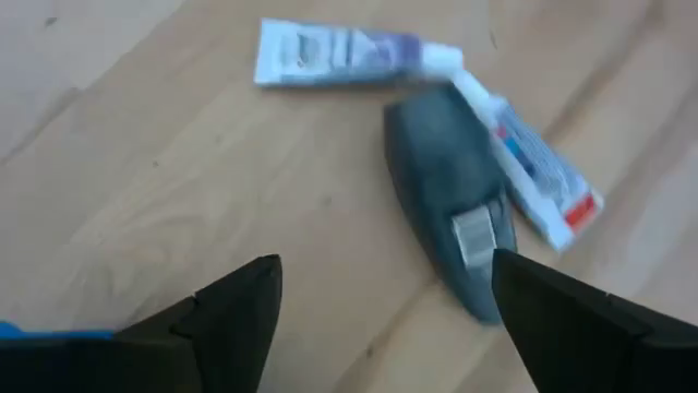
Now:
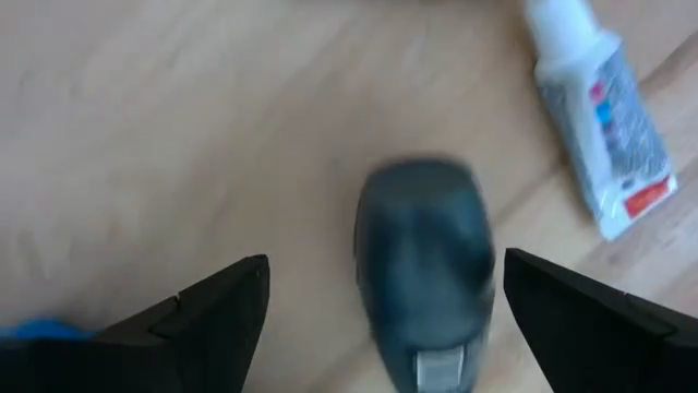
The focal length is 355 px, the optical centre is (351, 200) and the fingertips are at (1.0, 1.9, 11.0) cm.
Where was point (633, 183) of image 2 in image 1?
[563, 201]
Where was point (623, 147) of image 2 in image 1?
[539, 171]
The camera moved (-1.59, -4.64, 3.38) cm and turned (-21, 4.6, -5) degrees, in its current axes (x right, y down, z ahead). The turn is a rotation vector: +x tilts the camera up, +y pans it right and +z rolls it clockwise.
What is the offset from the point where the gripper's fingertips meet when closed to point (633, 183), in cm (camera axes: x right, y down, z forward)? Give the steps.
Match in image 1: (563, 201)
Lens distortion: small
Corrected for the turn = (563, 201) rotated by (21, -4.6, 5) degrees = (542, 86)
Disparity in y = 86 - 183 = -97 px
Pixels from centre = 86 - 200 = -114 px
Depth = (focal length · move down - pixels from centre · move ahead) / disparity = (355 · (-4.64) - (-114) · 3.38) / (-97) = (-1647.2 - (-385.32)) / (-97) = -1261.88 / (-97) = 13.0 cm
Right of the camera = (x - centre x) · depth / focal length = (633 - 351) · 13.0 / 355 = 10.3 cm
Down from the camera = (y - centre y) · depth / focal length = (183 - 200) · 13.0 / 355 = -0.6 cm
Offset = (right, down, depth) - fingertips = (10.3, -0.6, 13.0) - (1.0, 1.9, 11.0) = (9.3, -2.5, 2.0) cm
Between the fingers? no
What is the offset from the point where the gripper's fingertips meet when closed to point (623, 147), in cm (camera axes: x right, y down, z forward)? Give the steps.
Match in image 1: (539, 171)
Lens distortion: small
Corrected for the turn = (539, 171) rotated by (21, -4.6, 5) degrees = (527, 51)
Disparity in x = 527 - 623 = -96 px
Pixels from centre = 527 - 351 = 176 px
Depth = (focal length · move right - pixels from centre · move ahead) / disparity = (355 · (-1.59) - 176 · 3.38) / (-96) = (-564.45 - 594.88) / (-96) = -1159.33 / (-96) = 12.1 cm
Right of the camera = (x - centre x) · depth / focal length = (623 - 351) · 12.1 / 355 = 9.3 cm
Down from the camera = (y - centre y) · depth / focal length = (147 - 200) · 12.1 / 355 = -1.8 cm
Offset = (right, down, depth) - fingertips = (9.3, -1.8, 12.1) - (1.0, 1.9, 11.0) = (8.3, -3.7, 1.1) cm
Between the fingers? no
